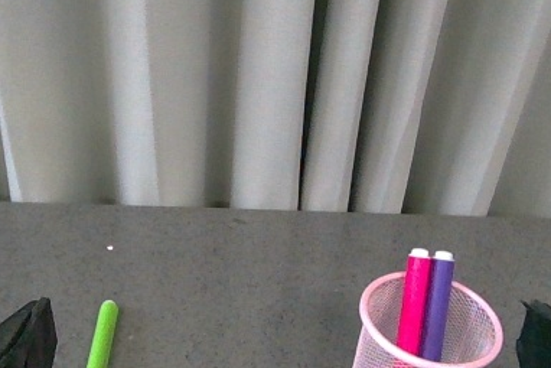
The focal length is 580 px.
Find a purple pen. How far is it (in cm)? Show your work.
Location: (442, 266)
Opposite edges: (430, 360), (444, 251)
Apparent span = sqrt((444 - 430)^2 + (360 - 251)^2) = 110 px
Real span: about 6.9 cm
Distance from the camera = focal length * real span / apparent span = 580 * 6.9 / 110 = 36.4 cm
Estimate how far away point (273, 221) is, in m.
0.652
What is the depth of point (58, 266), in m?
0.563
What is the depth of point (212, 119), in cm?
63.6
